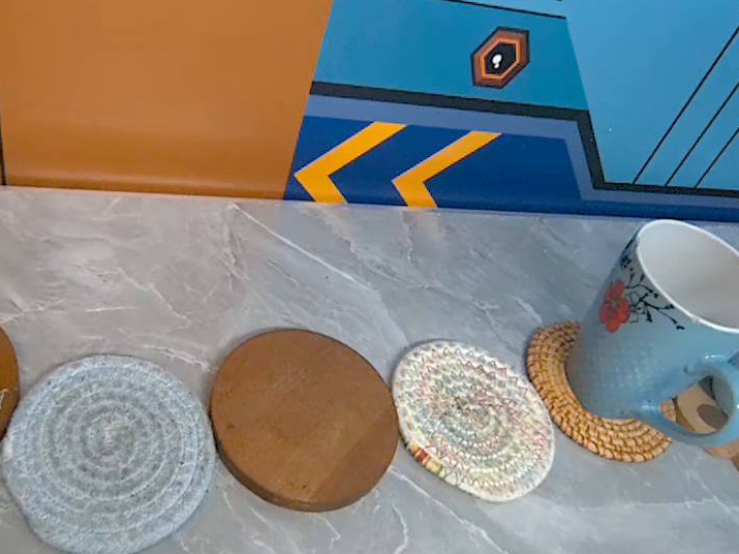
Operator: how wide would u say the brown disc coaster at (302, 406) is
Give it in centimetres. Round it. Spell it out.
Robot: Eleven centimetres
